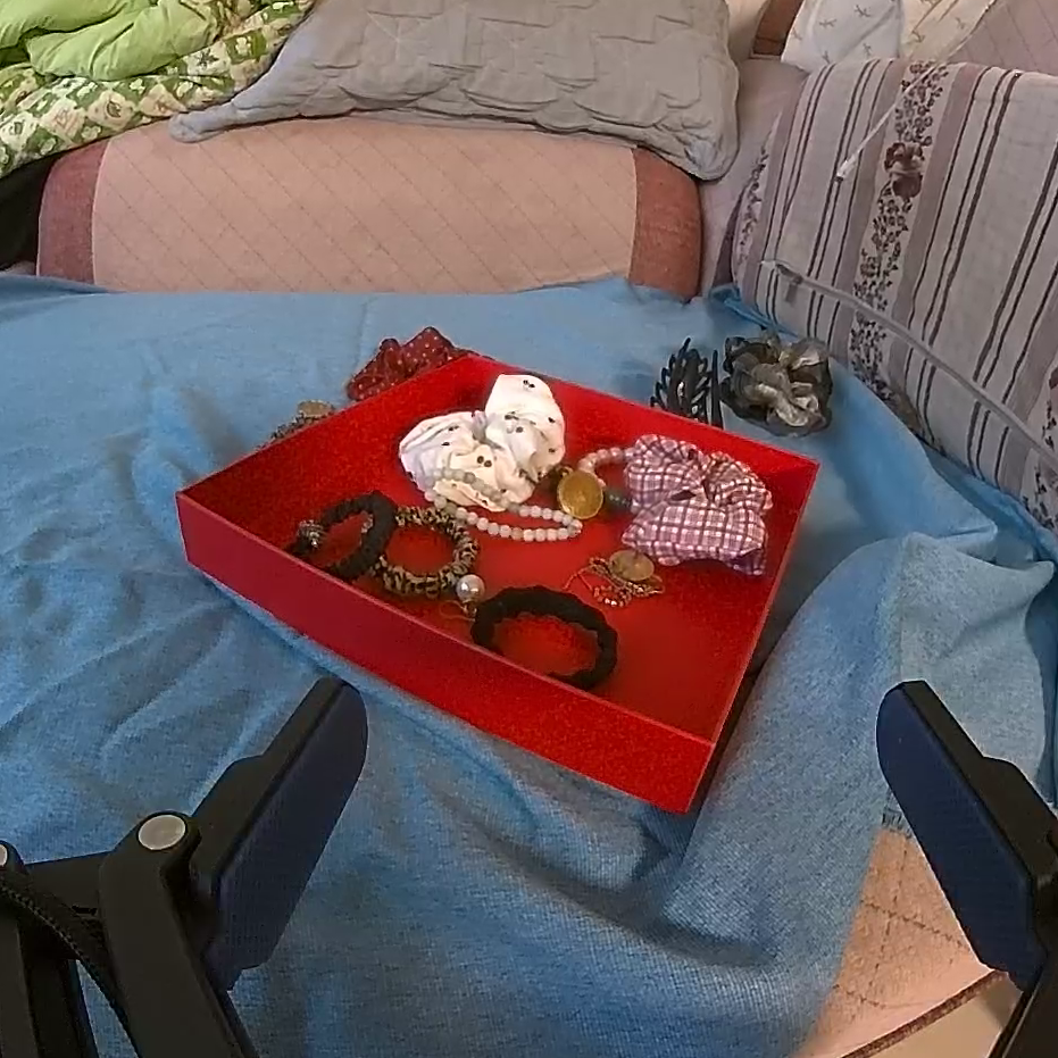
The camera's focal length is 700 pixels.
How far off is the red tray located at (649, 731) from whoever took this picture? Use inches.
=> 7.7 inches.
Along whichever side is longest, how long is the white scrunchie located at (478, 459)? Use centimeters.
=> 8.6 centimeters.
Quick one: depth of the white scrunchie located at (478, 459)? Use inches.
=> 13.1 inches.
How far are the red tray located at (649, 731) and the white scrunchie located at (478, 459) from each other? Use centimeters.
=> 18.0 centimeters.
